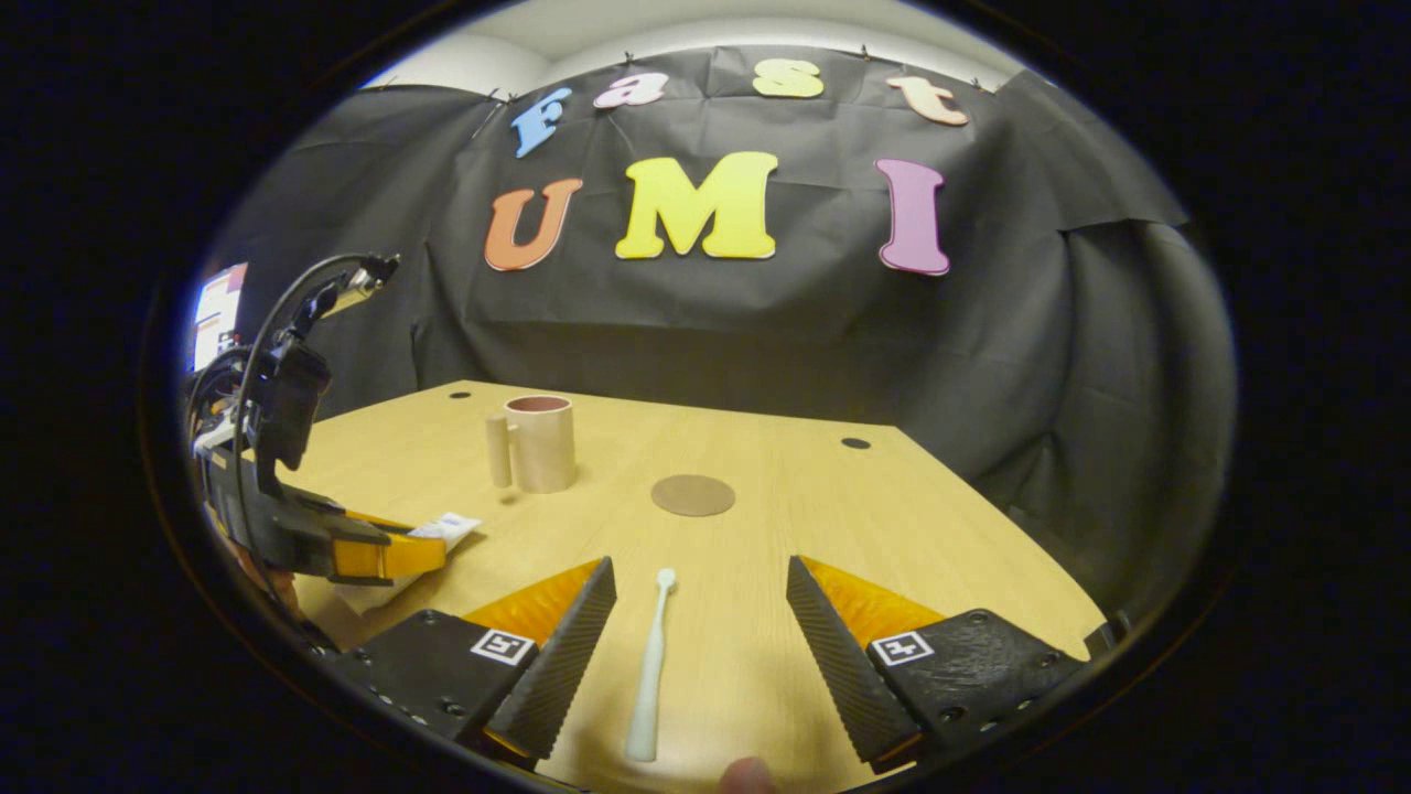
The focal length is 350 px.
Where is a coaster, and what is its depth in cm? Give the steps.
Location: (692, 495)
Edge pixels: (652, 496), (735, 496)
Size in the image = 735 - 652 = 83 px
Real size ~ 9.0 cm
Distance from the camera = focal length * real size / size in the image = 350 * 9.0 / 83 = 38.0 cm
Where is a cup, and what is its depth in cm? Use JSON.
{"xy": [539, 442], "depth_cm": 31.3}
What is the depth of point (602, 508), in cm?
32.1
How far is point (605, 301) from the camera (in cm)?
73.0
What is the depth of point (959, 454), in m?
0.634
